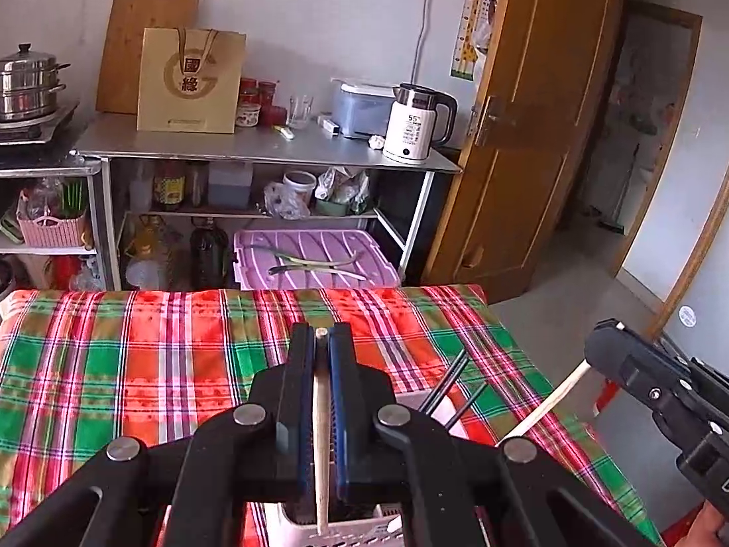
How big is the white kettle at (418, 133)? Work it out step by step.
Real span: about 23.9 cm
Edges: (413, 163), (427, 88)
Apparent span = sqrt((427 - 413)^2 + (163 - 88)^2) = 76 px
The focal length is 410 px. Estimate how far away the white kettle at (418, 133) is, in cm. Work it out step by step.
Depth = focal length * real span / apparent span = 410 * 23.9 / 76 = 128.9 cm
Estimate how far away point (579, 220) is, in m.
3.19
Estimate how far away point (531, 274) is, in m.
1.95
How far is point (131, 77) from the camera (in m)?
1.23
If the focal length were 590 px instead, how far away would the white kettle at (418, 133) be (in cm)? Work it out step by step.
Depth = focal length * real span / apparent span = 590 * 23.9 / 76 = 185.5 cm
